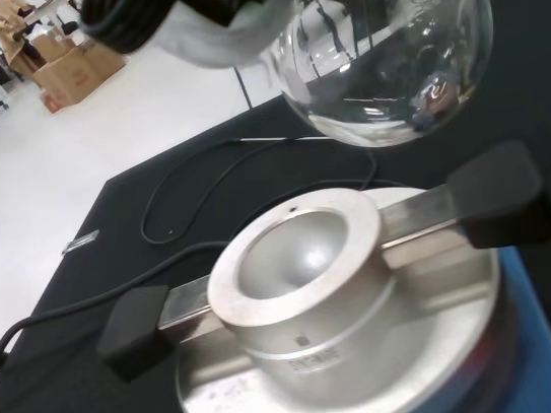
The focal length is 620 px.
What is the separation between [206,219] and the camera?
58.6 centimetres

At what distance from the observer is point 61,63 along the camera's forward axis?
4712mm

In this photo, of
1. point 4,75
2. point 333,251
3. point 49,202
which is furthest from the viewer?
point 4,75

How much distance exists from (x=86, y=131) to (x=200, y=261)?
3.820 meters

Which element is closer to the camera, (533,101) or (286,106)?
(533,101)

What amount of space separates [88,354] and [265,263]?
0.984ft

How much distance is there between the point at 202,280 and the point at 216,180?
377 millimetres

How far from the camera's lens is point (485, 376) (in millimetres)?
213

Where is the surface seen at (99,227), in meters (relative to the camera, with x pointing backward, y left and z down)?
(-0.707, 0.201, 0.024)

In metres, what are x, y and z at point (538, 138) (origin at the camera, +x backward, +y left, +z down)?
(-0.430, -0.179, -0.047)

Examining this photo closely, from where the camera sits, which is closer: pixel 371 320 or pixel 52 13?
pixel 371 320

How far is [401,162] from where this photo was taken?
49.3 centimetres

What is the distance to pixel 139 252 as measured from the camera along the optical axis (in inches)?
23.83

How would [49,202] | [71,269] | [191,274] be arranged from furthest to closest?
[49,202]
[71,269]
[191,274]

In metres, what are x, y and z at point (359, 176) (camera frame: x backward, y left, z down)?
(-0.507, -0.069, -0.025)

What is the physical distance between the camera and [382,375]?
0.697ft

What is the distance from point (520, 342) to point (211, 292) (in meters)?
0.120

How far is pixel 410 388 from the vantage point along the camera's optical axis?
0.661 ft

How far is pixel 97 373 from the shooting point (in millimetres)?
476

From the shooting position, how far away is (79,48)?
4.787 meters

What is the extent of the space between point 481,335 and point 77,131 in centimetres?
430.9

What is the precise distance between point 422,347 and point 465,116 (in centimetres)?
32.6

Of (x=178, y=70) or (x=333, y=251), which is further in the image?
(x=178, y=70)
